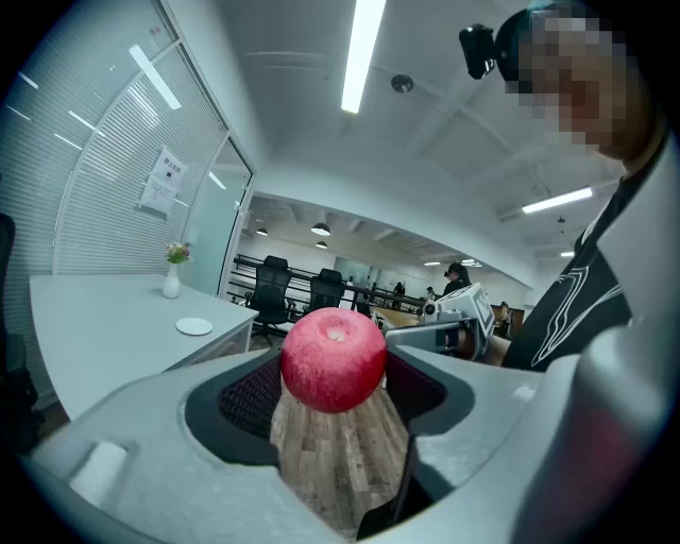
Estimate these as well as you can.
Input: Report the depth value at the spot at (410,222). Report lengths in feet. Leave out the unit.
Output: 9.0
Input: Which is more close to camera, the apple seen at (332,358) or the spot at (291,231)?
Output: apple seen at (332,358)
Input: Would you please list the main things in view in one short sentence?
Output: In view are a red apple, a gripper, a white table with a plate and a vase of flowers, office chairs, ceiling lights, a wood-look floor and some people.
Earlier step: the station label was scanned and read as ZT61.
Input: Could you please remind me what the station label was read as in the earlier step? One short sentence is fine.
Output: The station label was read as ZT61.
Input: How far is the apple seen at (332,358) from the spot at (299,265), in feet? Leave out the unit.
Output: 16.1
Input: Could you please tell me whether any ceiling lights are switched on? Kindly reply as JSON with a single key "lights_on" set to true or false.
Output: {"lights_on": true}
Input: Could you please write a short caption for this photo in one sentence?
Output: A gripper holds a red apple in a bright office, beside a white table.
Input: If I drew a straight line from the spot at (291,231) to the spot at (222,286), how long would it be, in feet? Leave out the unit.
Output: 9.9
